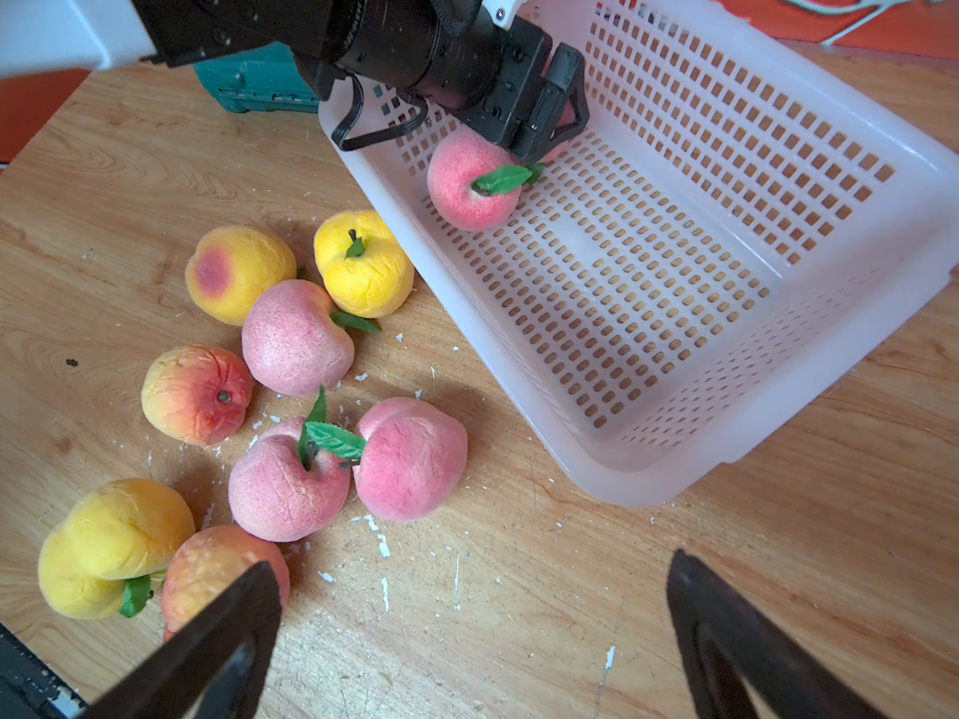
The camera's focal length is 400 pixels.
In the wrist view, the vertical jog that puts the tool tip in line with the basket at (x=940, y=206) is 5.6 cm up.
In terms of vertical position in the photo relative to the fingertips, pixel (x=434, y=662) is further down.
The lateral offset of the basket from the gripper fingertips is 25.1 cm right.
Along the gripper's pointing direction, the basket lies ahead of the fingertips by 16.8 cm.
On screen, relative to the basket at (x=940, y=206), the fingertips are lower.
